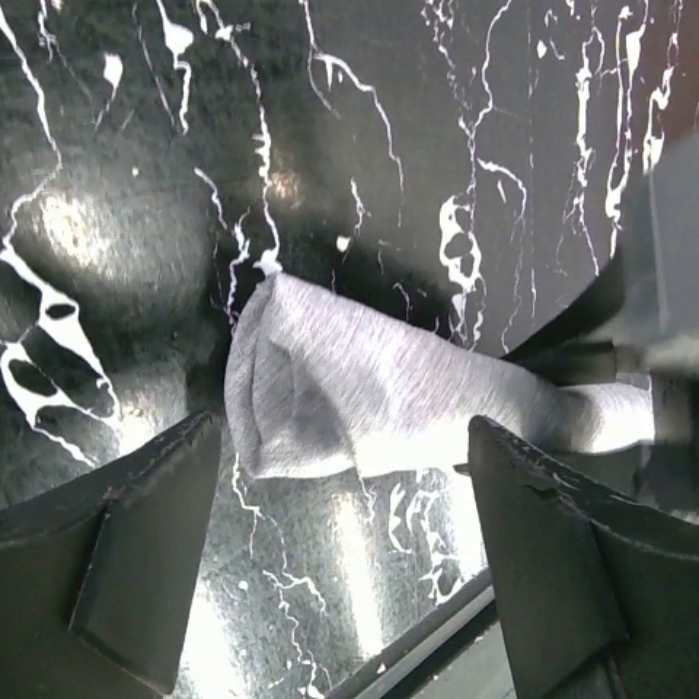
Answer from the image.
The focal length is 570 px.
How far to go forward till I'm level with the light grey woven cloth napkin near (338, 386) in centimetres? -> 2.3 cm.
